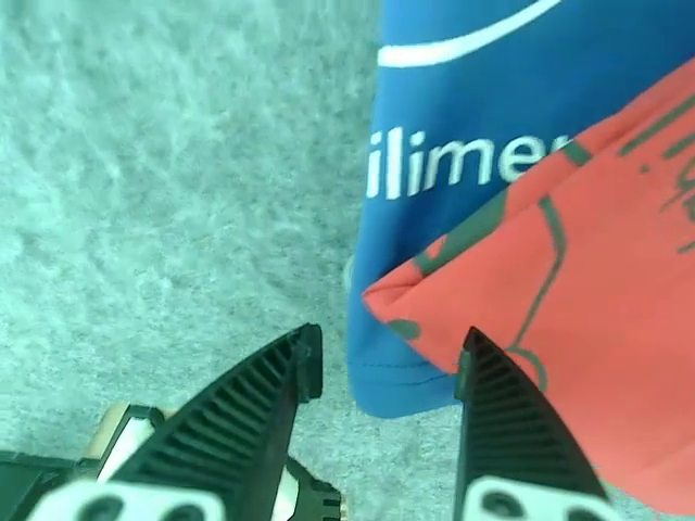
the spot at [260, 101]/the spot at [181, 485] closer to camera ... spot at [181, 485]
the spot at [620, 45] depth value (inches) ... 5
depth of the spot at [63, 182] (inches) ... 7
front-most of the spot at [222, 161], the spot at [588, 68] ... spot at [588, 68]
viewer distance to the spot at [224, 218] (inches) ... 7
